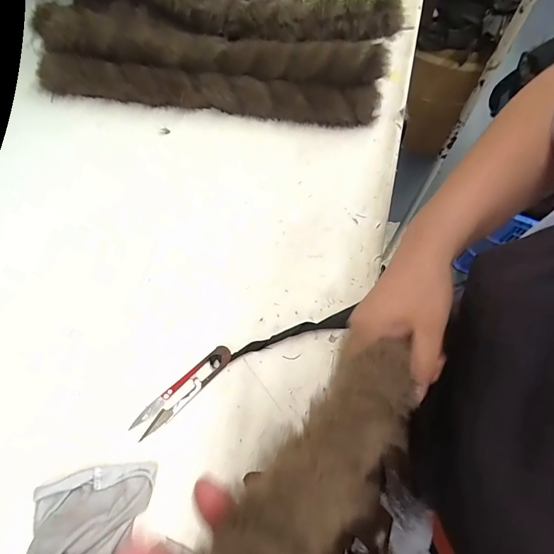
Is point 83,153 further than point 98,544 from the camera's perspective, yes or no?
Yes

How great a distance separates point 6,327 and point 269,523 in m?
0.416

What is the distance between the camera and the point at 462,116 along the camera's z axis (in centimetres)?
67.0

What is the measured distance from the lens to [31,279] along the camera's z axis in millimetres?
437

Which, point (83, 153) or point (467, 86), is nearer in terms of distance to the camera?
point (83, 153)

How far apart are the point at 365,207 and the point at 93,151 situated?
33.2 cm

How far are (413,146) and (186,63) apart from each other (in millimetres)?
1178

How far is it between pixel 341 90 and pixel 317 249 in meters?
0.192

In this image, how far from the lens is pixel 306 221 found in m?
0.400

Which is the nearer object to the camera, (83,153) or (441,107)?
(83,153)

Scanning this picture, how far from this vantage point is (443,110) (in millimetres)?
1235

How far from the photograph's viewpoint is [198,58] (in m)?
0.428

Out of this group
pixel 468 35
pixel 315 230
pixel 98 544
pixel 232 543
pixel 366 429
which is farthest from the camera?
pixel 468 35

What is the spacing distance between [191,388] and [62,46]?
1.404ft

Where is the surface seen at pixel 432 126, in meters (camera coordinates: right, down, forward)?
(0.543, -0.525, 1.304)

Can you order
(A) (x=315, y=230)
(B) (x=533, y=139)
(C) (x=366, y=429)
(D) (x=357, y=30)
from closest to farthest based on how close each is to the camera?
(C) (x=366, y=429)
(B) (x=533, y=139)
(A) (x=315, y=230)
(D) (x=357, y=30)

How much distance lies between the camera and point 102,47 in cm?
43.9

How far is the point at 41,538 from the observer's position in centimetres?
26.4

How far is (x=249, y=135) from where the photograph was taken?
0.449 meters

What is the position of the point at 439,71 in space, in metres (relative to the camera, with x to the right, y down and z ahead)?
(0.480, -0.607, 1.100)

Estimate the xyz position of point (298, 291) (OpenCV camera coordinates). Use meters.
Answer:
(0.021, 0.014, 0.363)

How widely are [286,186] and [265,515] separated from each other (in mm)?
344

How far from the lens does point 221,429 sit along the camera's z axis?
30.9 centimetres
